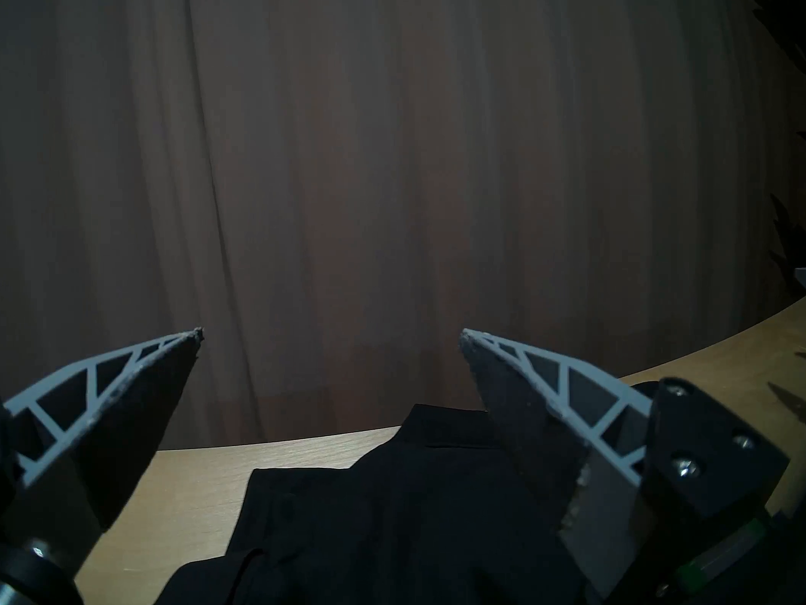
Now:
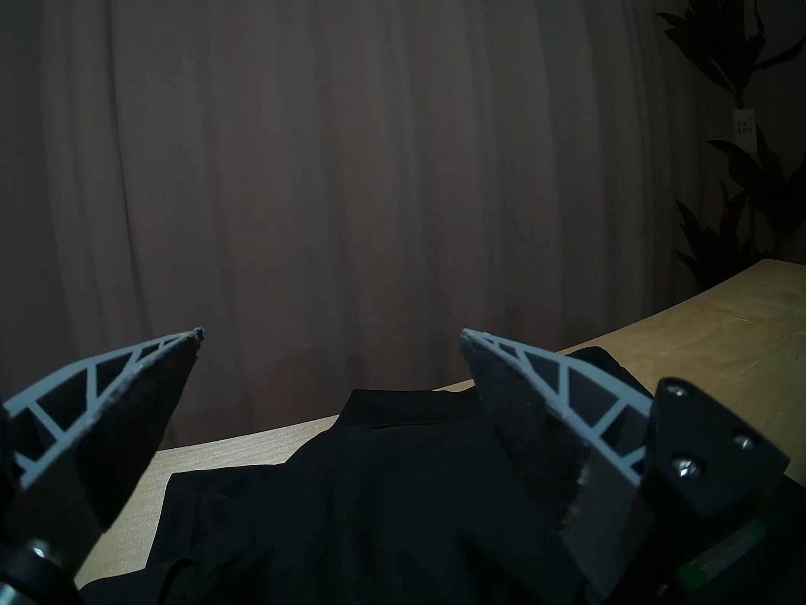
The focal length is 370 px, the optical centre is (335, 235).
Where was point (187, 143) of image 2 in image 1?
[269, 149]
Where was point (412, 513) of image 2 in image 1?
[450, 529]
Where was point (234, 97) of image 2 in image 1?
[311, 103]
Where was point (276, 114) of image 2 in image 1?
[352, 116]
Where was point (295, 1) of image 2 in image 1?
[367, 0]
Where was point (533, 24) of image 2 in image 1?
[619, 6]
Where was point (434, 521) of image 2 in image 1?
[467, 538]
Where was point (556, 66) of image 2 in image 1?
[646, 50]
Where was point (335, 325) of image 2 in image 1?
[410, 321]
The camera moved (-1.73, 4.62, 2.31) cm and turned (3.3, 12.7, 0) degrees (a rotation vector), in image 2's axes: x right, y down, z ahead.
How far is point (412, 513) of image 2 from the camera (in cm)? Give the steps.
Match in image 1: (450, 529)
Lens distortion: too large to triangulate
Depth ≈ 19.5 cm
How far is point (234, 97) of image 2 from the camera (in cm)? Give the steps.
Match in image 1: (311, 103)
Lens distortion: small
Corrected for the turn = (311, 103) rotated by (-3.3, -12.7, 0) degrees = (227, 122)
Disparity in y = 122 - 97 = 25 px
Pixels from centre = 122 - 235 = -113 px
Depth = (focal length · move down - pixels from centre · move ahead) / disparity = (370 · 4.62 - (-113) · 2.31) / 25 = (1709.4 - (-261.03)) / 25 = 1970.43 / 25 = 78.8 cm
